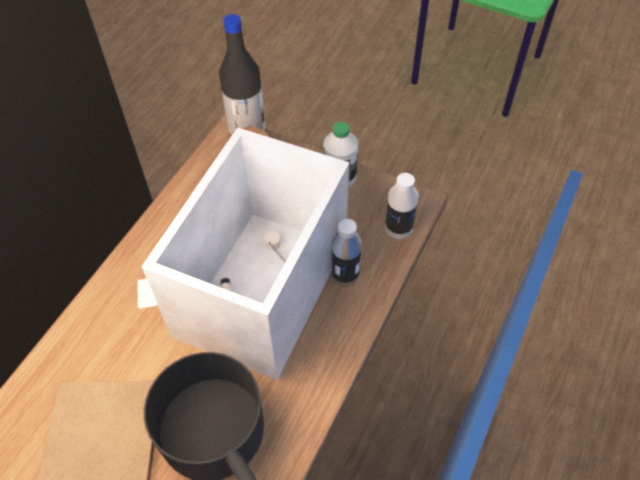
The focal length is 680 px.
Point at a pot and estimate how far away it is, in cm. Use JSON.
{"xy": [206, 416], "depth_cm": 107.6}
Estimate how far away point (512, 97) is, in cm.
252.5
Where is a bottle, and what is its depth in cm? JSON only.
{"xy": [346, 254], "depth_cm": 112.9}
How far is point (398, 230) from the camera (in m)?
1.252
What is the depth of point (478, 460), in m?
1.857
